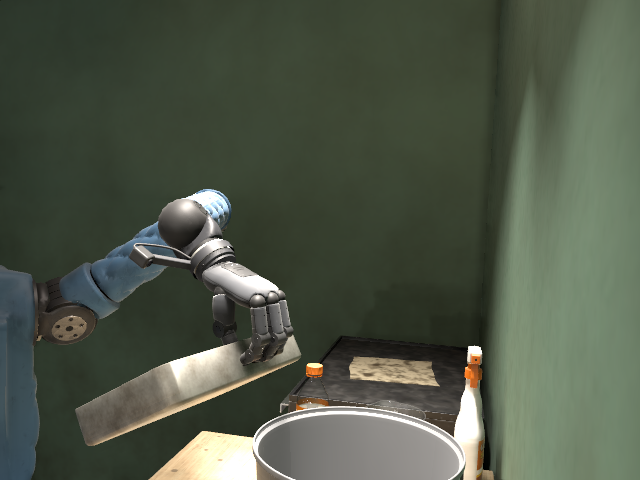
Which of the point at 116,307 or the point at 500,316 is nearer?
the point at 116,307

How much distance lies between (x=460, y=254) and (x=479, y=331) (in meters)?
0.278

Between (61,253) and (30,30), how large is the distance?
3.012 feet

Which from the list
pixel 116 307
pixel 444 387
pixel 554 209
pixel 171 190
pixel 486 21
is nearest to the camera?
pixel 554 209

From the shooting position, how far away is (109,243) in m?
2.406

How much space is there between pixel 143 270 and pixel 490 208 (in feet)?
3.961

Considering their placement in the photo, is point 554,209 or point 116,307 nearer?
point 554,209

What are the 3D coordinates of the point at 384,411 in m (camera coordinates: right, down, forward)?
(0.086, 0.228, 0.791)

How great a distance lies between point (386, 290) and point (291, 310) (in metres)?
0.370

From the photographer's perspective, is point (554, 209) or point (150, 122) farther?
point (150, 122)

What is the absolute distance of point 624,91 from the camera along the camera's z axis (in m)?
0.450

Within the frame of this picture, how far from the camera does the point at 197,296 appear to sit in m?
2.336

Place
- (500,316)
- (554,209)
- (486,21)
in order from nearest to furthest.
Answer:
1. (554,209)
2. (500,316)
3. (486,21)

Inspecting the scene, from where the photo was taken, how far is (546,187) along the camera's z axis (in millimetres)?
797

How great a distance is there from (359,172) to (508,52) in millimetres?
731

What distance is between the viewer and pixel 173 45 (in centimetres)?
229.8

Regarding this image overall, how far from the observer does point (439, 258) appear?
2126 mm

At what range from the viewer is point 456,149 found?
6.863 feet

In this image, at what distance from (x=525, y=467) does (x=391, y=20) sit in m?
1.692

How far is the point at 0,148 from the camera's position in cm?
249.0

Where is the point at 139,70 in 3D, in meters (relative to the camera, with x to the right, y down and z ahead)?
(-0.708, -0.665, 2.335)

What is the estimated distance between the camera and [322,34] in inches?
85.47

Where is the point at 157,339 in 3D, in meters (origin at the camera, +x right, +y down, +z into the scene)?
(-0.651, 0.398, 2.384)
